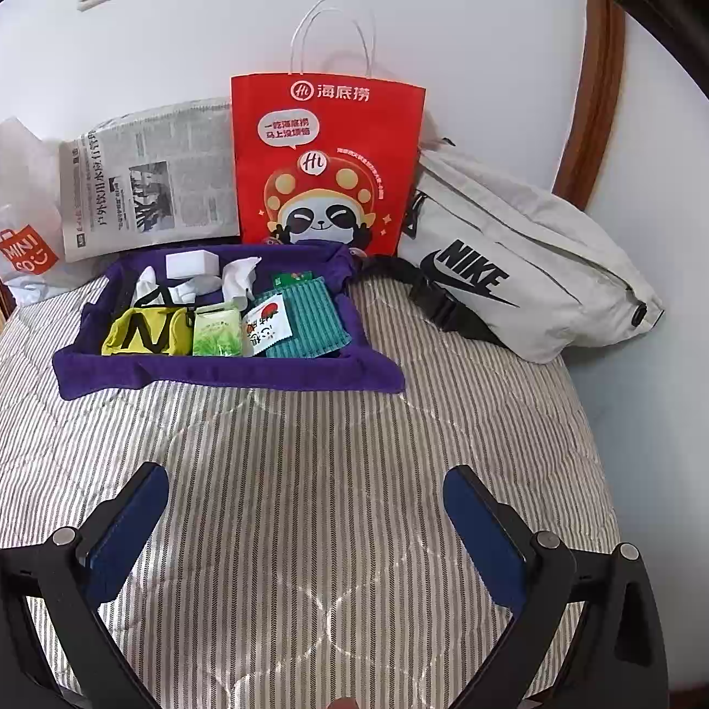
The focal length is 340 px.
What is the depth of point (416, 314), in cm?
42.1
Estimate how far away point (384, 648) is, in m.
0.19
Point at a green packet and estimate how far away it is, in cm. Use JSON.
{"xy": [216, 334], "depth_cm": 34.8}
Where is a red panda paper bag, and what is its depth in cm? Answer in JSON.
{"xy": [327, 164], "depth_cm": 36.1}
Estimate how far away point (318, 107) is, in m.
0.30
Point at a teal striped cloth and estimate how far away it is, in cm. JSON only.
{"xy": [311, 322], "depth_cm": 35.9}
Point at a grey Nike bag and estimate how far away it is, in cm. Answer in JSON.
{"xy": [518, 257], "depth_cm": 32.1}
